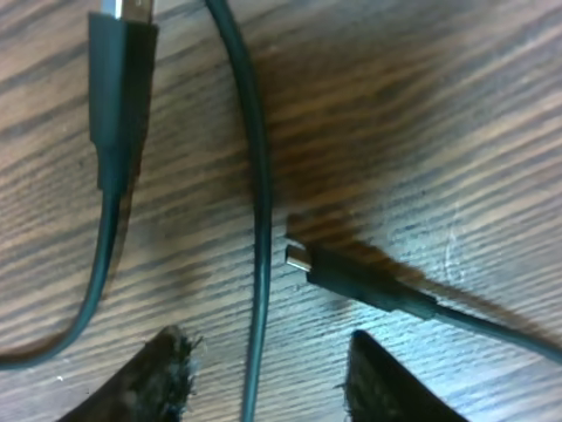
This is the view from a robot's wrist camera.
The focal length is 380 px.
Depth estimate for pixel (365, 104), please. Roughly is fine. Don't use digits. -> eight centimetres
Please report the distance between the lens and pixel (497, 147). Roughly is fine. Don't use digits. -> nine centimetres
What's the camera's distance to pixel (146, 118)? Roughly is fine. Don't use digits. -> nine centimetres
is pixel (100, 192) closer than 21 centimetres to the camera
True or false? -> true
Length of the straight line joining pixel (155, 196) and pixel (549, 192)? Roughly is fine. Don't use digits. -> ten centimetres
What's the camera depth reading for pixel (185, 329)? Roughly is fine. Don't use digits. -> eleven centimetres
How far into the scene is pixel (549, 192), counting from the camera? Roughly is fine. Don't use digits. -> nine centimetres
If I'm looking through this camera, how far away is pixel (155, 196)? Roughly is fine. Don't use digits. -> ten centimetres
